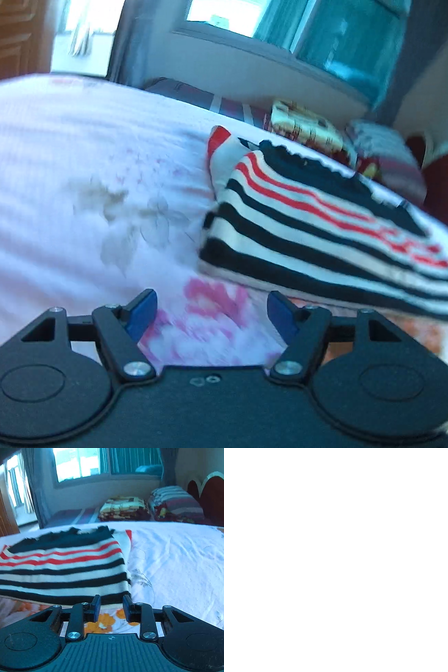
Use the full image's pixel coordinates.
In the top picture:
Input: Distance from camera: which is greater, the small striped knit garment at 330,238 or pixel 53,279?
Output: Checking the small striped knit garment at 330,238 against pixel 53,279, the farther from the camera turns out to be the small striped knit garment at 330,238.
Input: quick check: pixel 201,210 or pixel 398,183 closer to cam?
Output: Between pixel 201,210 and pixel 398,183, the one that comes first in depth is pixel 201,210.
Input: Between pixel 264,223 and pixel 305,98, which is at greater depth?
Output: Measured from the camera, the farther of pixel 264,223 and pixel 305,98 is pixel 305,98.
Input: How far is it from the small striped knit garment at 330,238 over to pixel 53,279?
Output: The estimated distance from pixel 53,279 to the small striped knit garment at 330,238 is 25.2 cm.
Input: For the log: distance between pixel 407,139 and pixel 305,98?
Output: In the real scene, pixel 407,139 and pixel 305,98 are separated by 92.9 cm, point to point.
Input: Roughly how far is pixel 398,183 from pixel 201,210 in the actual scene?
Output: Pixel 398,183 and pixel 201,210 sit about 141.9 cm from each other.
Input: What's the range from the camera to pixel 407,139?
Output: Pixel 407,139 lies at roughly 157.7 cm from the camera.
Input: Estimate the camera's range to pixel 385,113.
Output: From the viewpoint of this photo, pixel 385,113 is 152.4 cm away.
